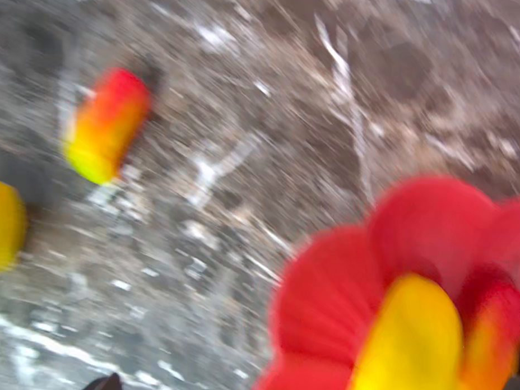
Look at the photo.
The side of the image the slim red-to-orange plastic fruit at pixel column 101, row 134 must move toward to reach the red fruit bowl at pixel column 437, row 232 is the right.
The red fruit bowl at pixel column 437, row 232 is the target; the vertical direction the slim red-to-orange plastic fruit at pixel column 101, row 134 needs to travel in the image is down.
